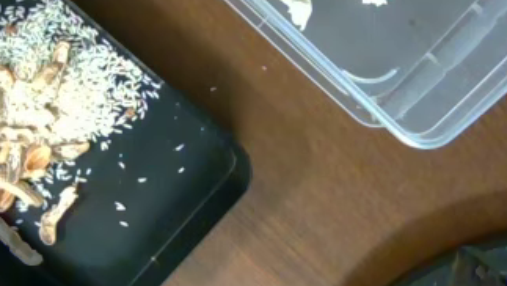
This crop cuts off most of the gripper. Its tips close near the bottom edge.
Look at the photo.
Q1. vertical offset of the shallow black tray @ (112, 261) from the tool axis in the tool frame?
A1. 205 millimeters down

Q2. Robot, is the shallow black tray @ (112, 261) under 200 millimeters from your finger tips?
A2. no

